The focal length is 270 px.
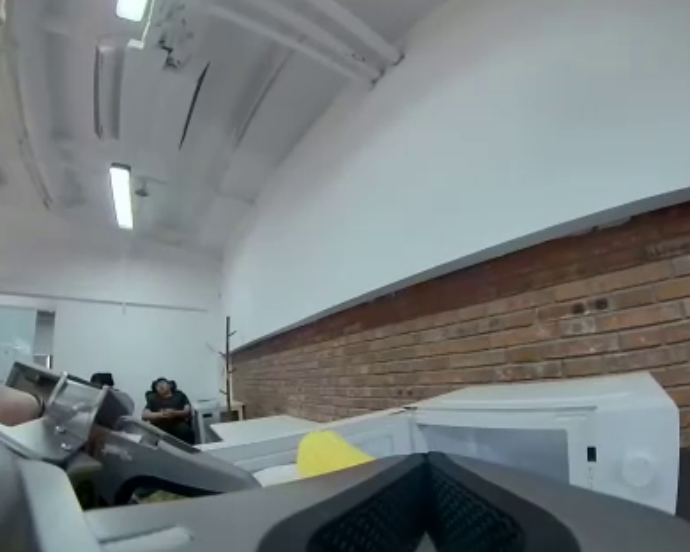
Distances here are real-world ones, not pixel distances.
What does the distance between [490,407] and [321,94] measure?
234.6 cm

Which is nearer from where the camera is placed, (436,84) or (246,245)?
(436,84)

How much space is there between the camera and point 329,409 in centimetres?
156.8

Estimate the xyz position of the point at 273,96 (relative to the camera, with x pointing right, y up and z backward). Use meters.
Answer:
(-0.616, 1.381, -2.011)

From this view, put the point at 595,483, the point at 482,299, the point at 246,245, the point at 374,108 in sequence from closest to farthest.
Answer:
the point at 595,483
the point at 482,299
the point at 374,108
the point at 246,245

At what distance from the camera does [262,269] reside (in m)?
2.54

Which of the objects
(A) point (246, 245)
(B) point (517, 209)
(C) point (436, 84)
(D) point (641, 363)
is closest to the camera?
(D) point (641, 363)

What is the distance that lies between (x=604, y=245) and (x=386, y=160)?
1012 mm

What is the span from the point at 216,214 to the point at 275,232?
1.64 meters

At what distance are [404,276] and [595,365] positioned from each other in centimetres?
74.0

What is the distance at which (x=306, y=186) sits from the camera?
78.68 inches

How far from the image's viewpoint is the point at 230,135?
244.0 cm

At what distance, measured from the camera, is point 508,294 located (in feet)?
2.54

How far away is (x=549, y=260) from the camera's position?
673mm

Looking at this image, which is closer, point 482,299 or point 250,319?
point 482,299

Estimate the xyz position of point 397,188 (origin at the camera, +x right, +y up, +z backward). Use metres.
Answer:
(0.214, 0.390, -1.164)

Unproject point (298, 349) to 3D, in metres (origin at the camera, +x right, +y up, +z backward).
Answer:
(-0.367, -0.540, -2.025)

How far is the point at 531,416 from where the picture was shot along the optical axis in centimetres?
26.8

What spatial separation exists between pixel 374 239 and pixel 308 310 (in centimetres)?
66.5

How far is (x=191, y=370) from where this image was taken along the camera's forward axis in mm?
3671

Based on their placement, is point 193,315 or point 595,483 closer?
point 595,483

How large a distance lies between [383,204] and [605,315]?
1.00 meters

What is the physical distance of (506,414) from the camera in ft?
0.98
